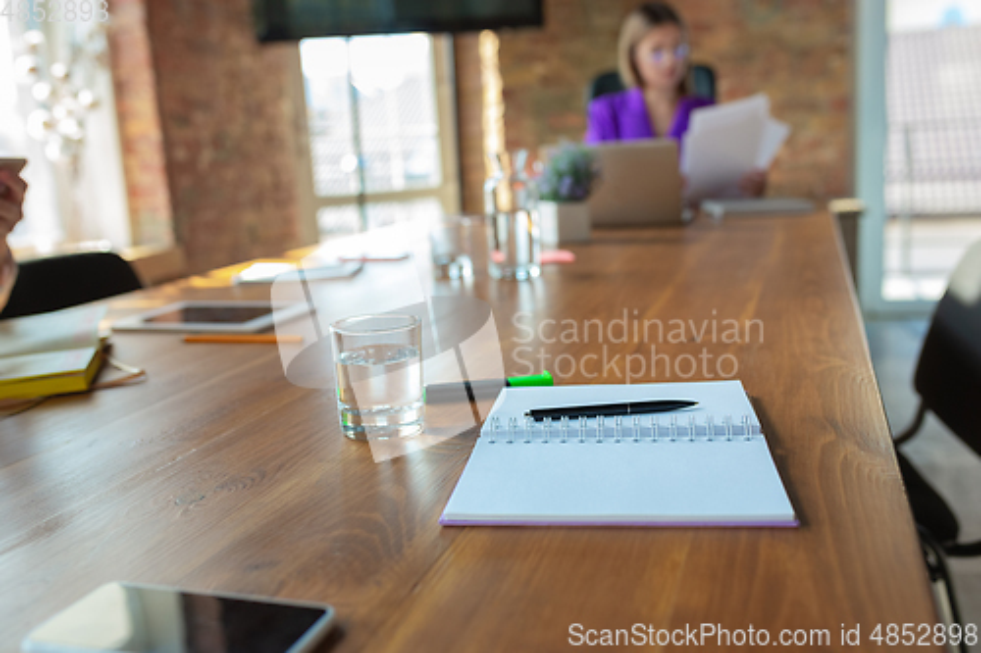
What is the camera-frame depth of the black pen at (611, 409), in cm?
72.4
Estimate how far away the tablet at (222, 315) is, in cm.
131.1
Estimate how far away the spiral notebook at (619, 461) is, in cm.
61.3
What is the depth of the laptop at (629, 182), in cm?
235.5
